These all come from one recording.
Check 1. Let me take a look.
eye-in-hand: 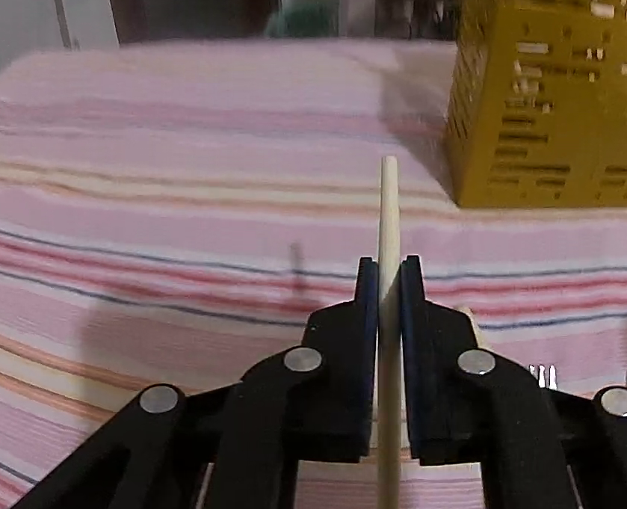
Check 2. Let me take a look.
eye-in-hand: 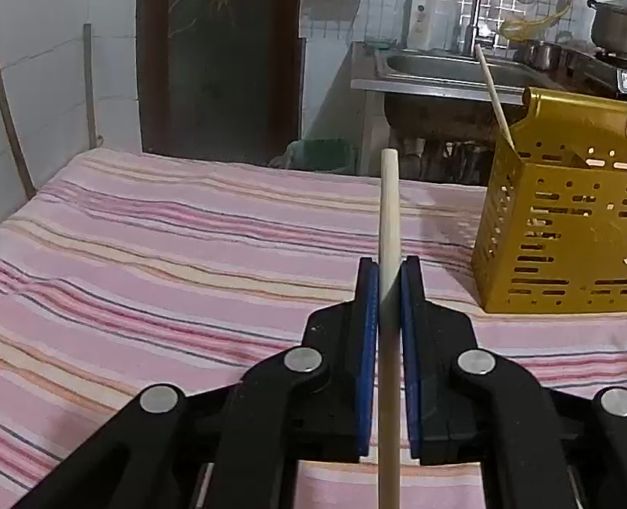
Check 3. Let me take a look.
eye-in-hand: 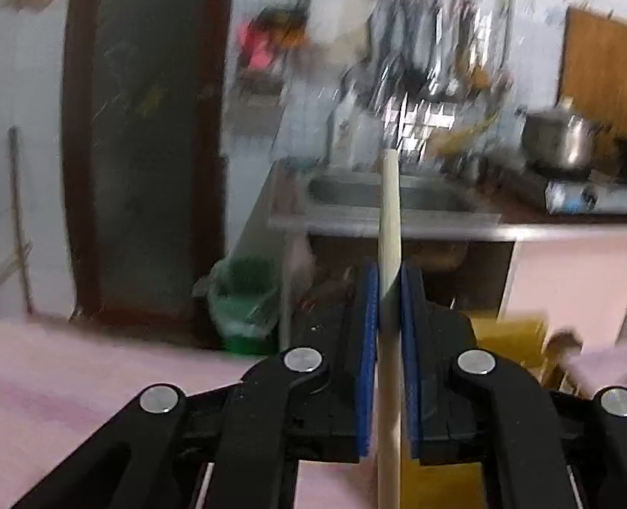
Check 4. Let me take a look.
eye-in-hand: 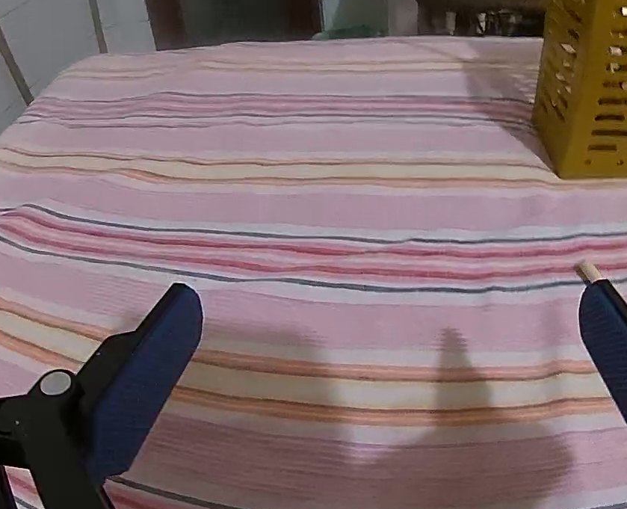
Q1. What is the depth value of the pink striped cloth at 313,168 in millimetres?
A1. 270 millimeters

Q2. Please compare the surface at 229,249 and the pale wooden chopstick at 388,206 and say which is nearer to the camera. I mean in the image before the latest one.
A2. the pale wooden chopstick at 388,206

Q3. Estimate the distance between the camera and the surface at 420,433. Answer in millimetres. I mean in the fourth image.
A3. 159 millimeters

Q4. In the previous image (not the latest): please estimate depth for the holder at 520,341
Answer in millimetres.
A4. 339 millimeters

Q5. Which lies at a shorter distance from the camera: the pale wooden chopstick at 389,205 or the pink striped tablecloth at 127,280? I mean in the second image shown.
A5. the pale wooden chopstick

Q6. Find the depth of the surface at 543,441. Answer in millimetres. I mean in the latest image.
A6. 146 millimeters

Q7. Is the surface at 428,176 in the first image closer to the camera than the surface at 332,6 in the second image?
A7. yep

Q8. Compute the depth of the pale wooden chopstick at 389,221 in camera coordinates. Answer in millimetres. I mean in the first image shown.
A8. 137 millimeters

